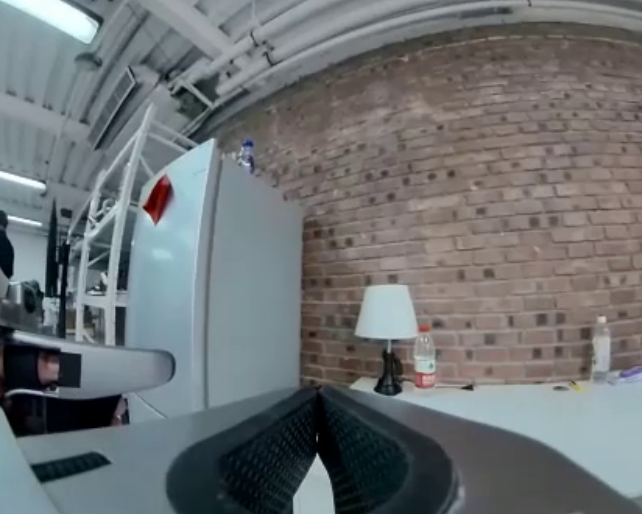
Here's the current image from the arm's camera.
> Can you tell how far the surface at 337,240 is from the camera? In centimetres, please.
Approximately 106.2 cm
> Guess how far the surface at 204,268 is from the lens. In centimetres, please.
Approximately 59.2 cm
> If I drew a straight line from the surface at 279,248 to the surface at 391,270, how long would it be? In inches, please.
Approximately 17.9 in
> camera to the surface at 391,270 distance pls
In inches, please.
Approximately 36.3 in
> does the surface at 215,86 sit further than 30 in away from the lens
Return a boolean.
True
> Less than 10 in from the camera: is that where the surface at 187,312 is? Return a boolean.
False
